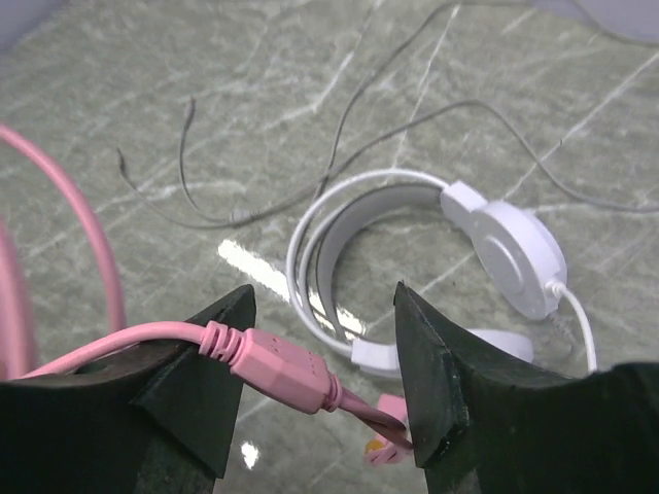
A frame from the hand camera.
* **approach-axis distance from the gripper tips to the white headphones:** 0.10 m
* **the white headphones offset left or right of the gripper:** right: 0.14 m
